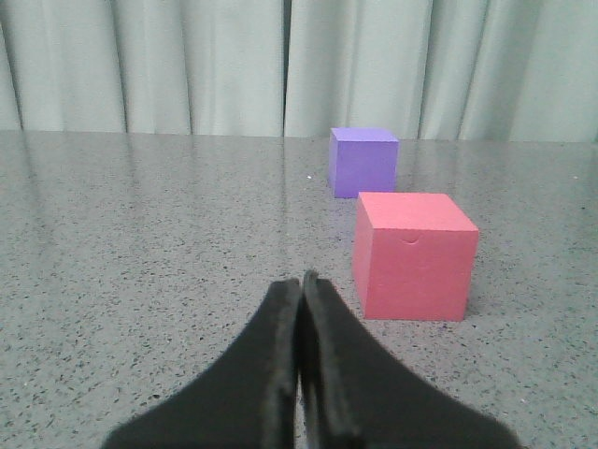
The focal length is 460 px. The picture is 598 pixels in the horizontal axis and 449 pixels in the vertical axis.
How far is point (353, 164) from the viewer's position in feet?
1.483

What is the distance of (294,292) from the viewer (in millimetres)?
111

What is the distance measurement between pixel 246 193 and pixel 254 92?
0.891 ft

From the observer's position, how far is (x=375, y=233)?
25.2 centimetres

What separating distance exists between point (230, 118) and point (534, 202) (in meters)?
0.440

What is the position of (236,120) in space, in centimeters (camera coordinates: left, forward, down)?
(9.7, 70.8, -12.9)

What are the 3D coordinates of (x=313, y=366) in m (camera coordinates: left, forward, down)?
(-0.003, 0.091, 0.032)

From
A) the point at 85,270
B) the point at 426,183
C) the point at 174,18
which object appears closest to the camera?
the point at 85,270

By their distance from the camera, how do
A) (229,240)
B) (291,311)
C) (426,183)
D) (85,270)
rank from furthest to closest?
(426,183), (229,240), (85,270), (291,311)

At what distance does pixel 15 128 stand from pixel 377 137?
56.5cm

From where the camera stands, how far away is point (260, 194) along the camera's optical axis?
0.471m

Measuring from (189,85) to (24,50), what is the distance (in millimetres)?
234

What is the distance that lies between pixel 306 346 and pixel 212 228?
29.7 centimetres

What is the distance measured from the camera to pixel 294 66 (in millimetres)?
677

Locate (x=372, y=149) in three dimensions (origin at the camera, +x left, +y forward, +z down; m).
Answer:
(-0.071, 0.447, -0.053)

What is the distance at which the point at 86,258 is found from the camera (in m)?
0.333

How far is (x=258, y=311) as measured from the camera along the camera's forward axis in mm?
101

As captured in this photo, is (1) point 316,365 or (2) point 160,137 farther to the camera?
(2) point 160,137

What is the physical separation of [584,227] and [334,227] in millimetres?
224

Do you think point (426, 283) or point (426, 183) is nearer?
point (426, 283)

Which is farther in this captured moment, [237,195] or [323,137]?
[323,137]

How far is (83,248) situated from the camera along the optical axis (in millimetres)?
349

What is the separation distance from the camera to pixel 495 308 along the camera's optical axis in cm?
28.8
